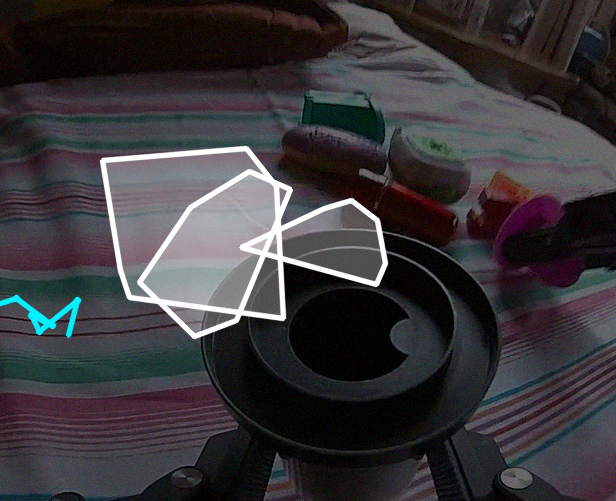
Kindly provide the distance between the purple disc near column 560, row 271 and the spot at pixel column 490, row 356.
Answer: roughly 0.162 m
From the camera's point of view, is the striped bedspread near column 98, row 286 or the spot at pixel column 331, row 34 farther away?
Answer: the spot at pixel column 331, row 34
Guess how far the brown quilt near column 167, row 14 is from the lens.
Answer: roughly 0.364 m
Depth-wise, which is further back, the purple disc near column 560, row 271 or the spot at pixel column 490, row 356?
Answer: the purple disc near column 560, row 271
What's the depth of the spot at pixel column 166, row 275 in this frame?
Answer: roughly 0.189 m
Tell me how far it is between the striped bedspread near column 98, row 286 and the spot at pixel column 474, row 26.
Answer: roughly 1.389 m
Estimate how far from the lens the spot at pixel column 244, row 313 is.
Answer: roughly 0.092 m
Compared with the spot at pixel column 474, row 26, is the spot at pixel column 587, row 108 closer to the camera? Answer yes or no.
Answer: no
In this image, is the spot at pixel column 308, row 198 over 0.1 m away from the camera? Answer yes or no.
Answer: yes
